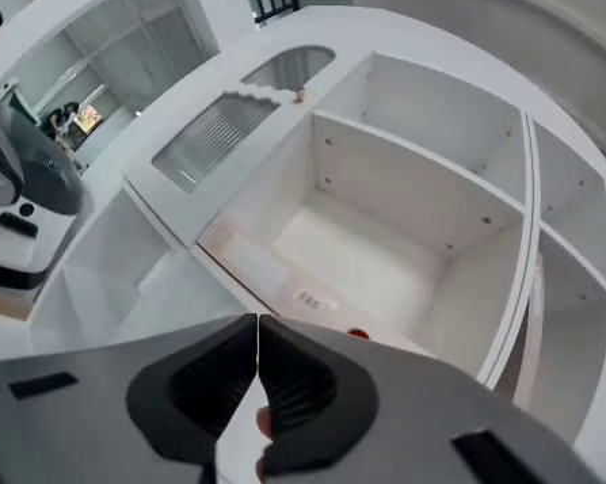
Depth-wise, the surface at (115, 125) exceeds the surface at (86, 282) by 2.889 m.
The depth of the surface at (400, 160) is 0.307 m.
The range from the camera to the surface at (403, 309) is 0.418 m.
